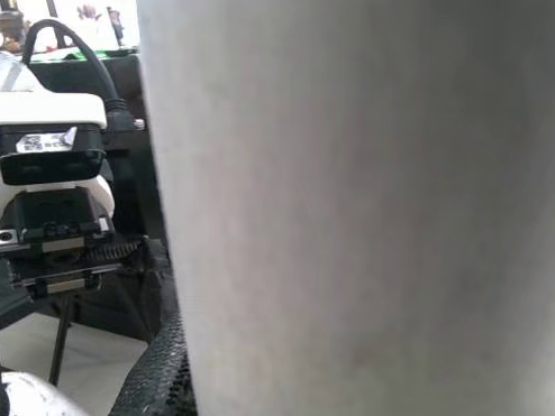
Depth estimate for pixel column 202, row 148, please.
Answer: about 0.052 meters
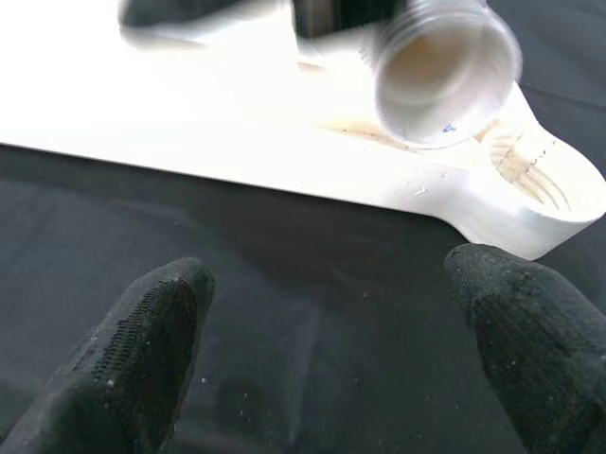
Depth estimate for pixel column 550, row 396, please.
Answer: about 0.062 meters
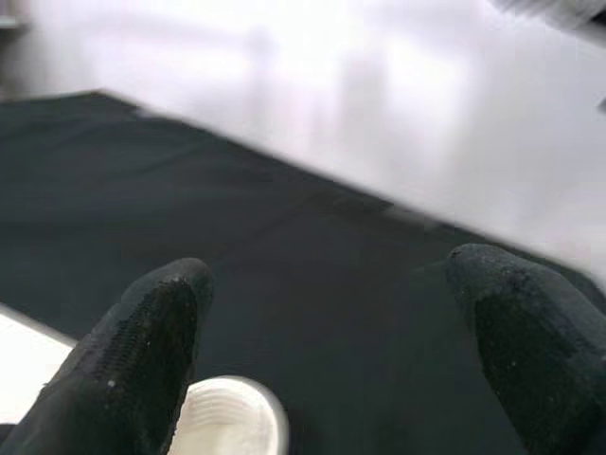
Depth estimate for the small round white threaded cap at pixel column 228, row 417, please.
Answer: about 0.204 meters
